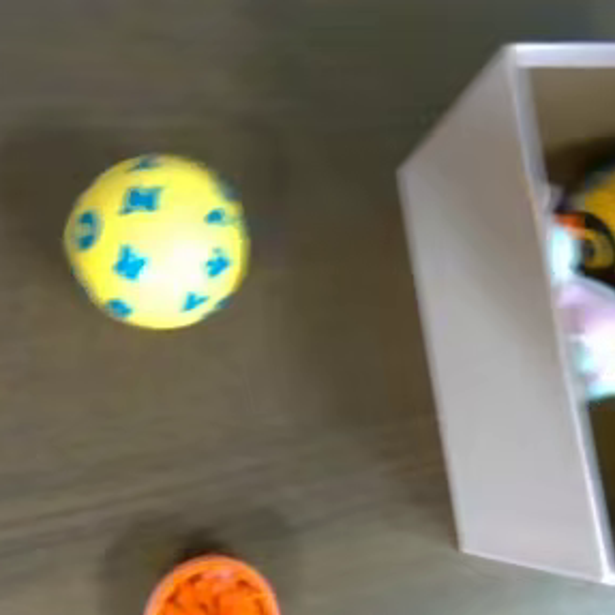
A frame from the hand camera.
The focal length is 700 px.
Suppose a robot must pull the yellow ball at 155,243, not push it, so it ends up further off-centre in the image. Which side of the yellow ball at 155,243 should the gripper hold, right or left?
left
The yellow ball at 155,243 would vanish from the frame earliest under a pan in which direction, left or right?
right
